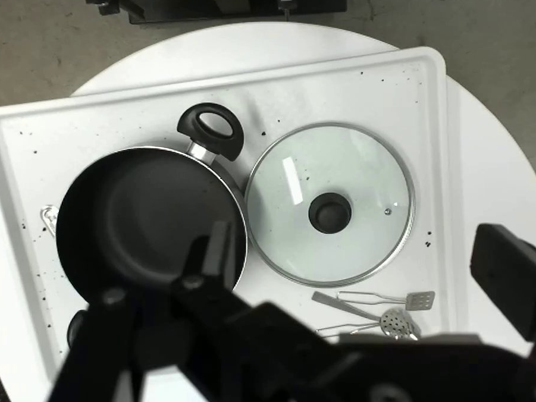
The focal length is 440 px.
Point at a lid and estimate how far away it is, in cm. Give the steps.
Location: (328, 191)
Edge pixels: (329, 125), (329, 286)
Apparent size = 286 - 125 = 161 px
Actual size: about 24.3 cm
Distance from the camera = focal length * actual size / apparent size = 440 * 24.3 / 161 = 66.4 cm
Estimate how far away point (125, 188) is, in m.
0.65
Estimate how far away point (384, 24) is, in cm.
126.8
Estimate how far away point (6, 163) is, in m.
0.65
